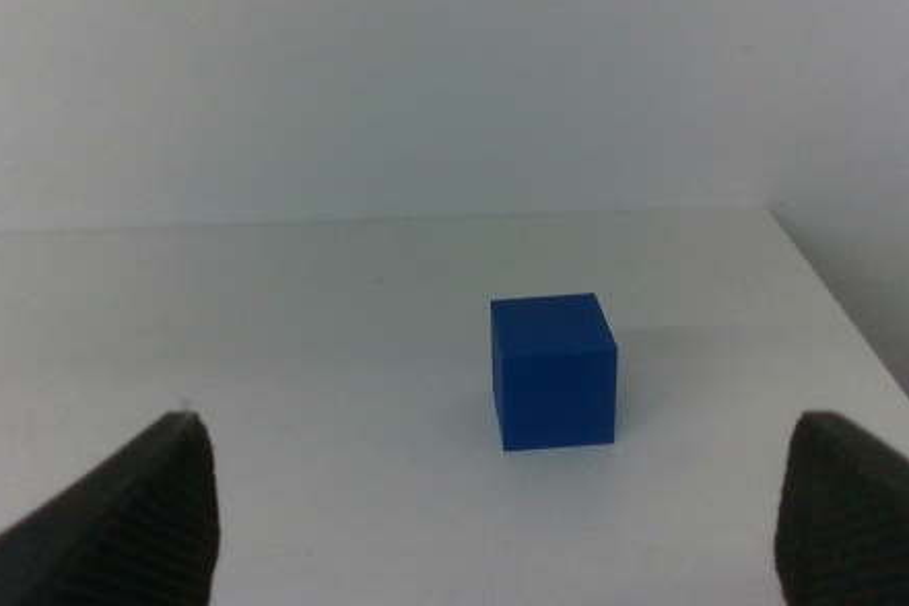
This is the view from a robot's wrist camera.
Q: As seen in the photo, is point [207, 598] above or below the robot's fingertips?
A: below
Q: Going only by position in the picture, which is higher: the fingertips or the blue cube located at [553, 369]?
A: the blue cube located at [553, 369]
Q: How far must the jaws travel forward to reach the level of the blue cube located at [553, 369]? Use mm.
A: about 249 mm
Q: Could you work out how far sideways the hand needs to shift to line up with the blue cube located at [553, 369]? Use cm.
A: right by 3.6 cm
